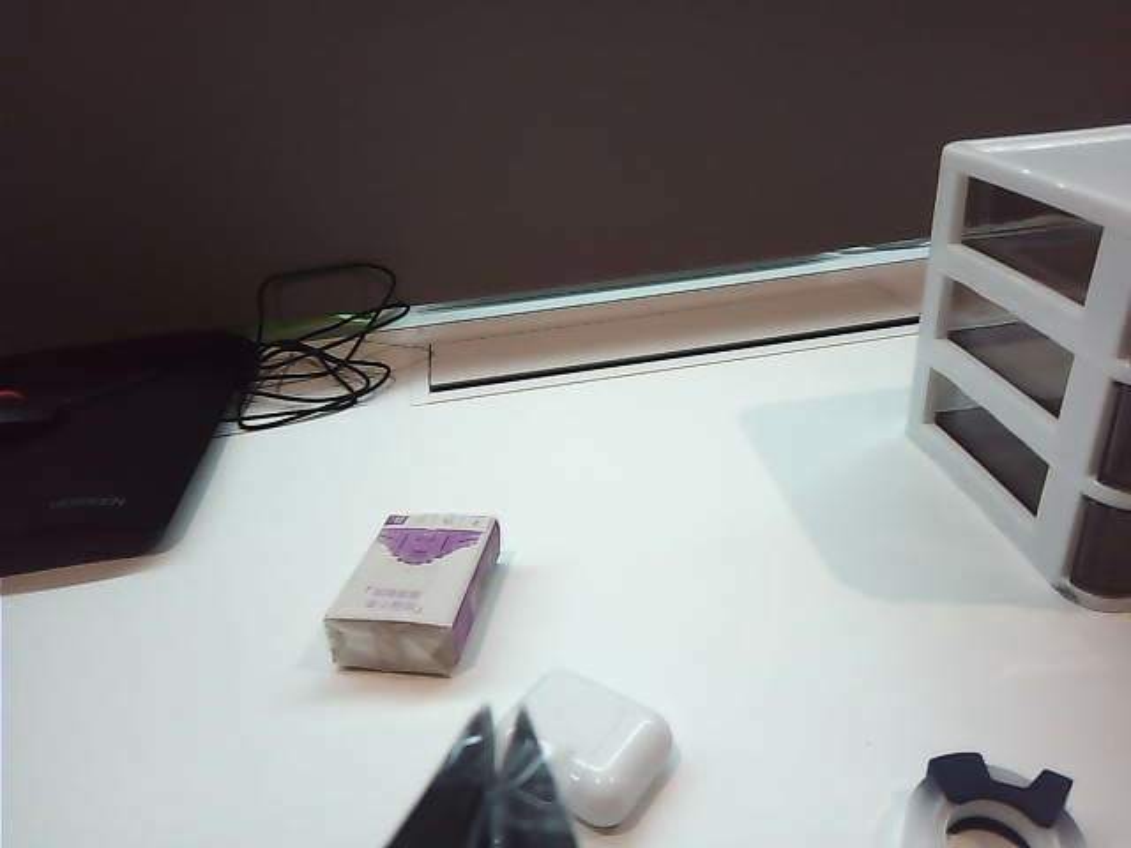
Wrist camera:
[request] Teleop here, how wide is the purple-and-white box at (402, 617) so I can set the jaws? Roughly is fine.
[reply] Something like 2 in.
